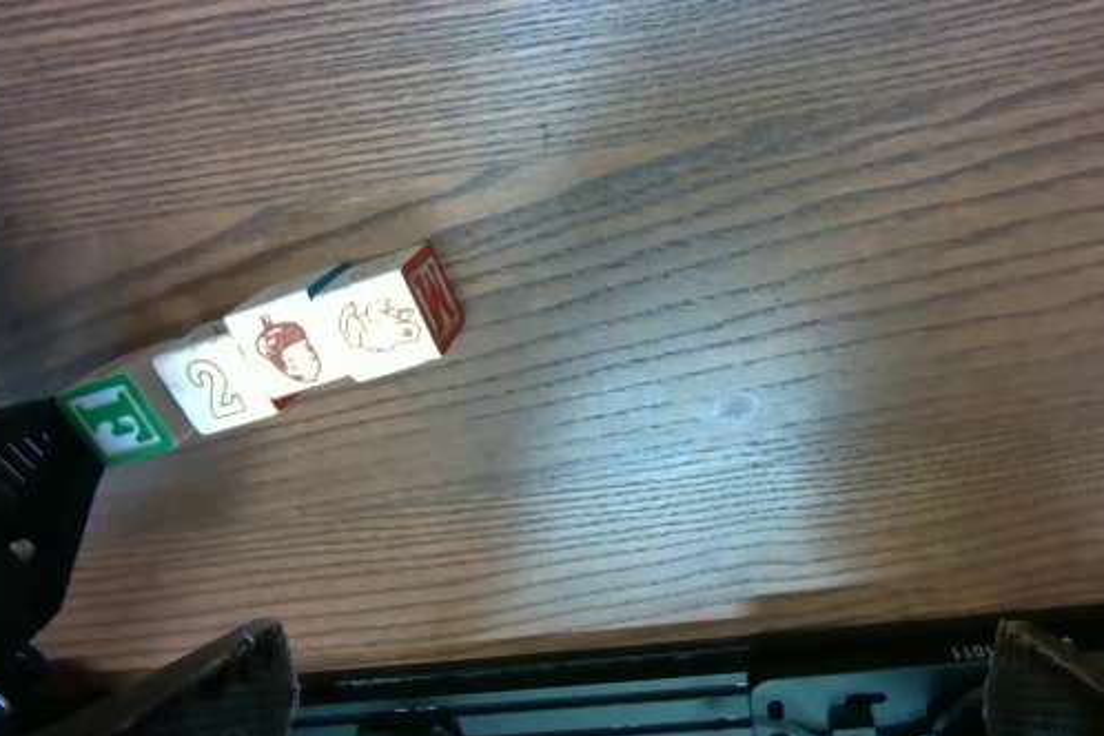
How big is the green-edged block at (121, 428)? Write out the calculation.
Physical size ≈ 2.9 cm
Endpoints: (89, 383), (143, 458)
Size in pixels = √((143 − 89)² + (458 − 383)²) = 92 px
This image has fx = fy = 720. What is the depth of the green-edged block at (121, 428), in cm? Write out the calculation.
Depth = focal length × physical size ÷ size in pixels = 720 × 2.9 ÷ 92 = 22.7 cm
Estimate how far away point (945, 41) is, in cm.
20.0
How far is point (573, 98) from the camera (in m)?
0.212
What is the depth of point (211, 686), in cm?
7.7
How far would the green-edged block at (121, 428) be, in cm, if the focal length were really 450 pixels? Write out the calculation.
Depth = focal length × physical size ÷ size in pixels = 450 × 2.9 ÷ 92 = 14.2 cm
